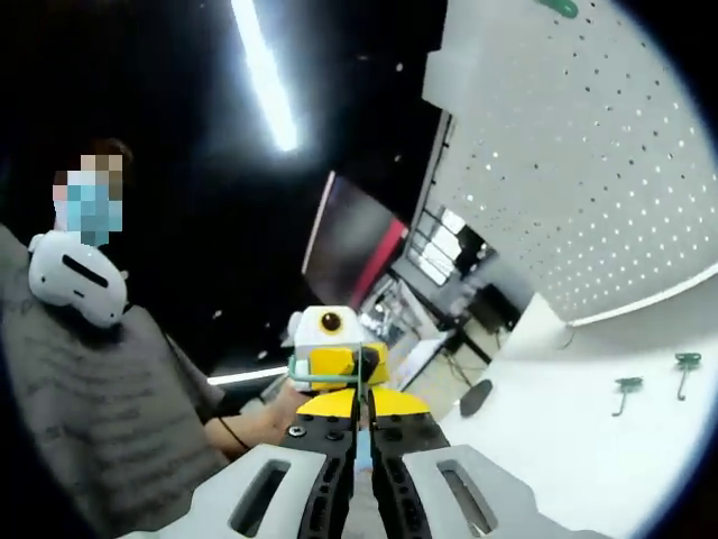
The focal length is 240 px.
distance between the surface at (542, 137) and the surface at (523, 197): 4 inches
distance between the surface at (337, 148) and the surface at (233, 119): 51 inches
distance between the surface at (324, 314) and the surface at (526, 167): 12 inches
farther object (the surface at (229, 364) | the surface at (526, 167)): The surface at (229, 364)
